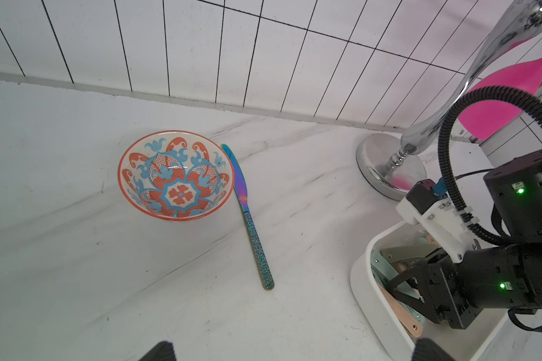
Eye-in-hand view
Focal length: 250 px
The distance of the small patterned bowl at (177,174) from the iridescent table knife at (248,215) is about 0.11 m.
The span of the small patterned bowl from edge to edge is 0.13 m.
